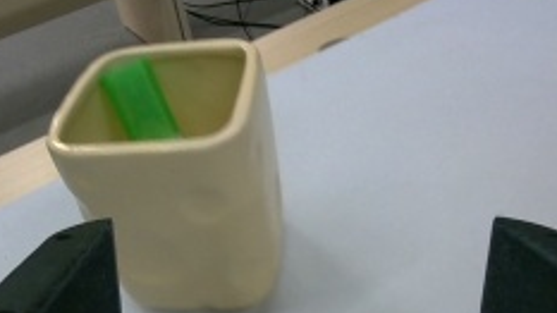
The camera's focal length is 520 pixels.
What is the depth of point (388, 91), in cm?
41.0
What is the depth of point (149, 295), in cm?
26.2
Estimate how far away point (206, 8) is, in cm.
226.4
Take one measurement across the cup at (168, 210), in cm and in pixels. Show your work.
True size: about 13.1 cm
Edges: (148, 47), (181, 310)
Size in the image = sqrt((181 - 148)^2 + (310 - 47)^2) = 265 px
